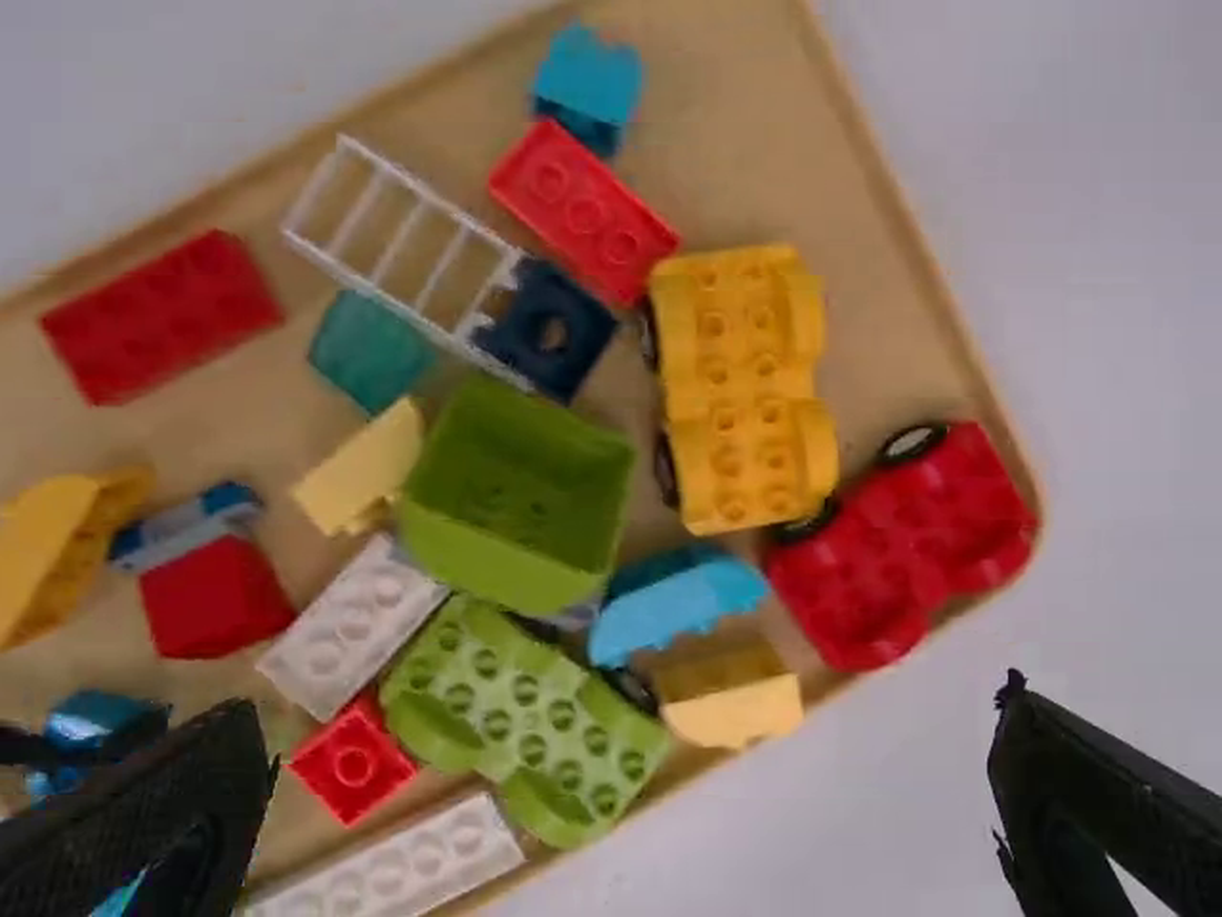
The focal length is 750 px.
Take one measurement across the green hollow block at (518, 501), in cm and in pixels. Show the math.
Physical span ≈ 6.3 cm
Endpoints: (415, 464), (619, 538)
Apparent span = √((619 - 415)² + (538 - 464)²) = 217 px
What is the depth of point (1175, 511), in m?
0.308
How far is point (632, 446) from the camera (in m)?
0.254
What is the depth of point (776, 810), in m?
0.299
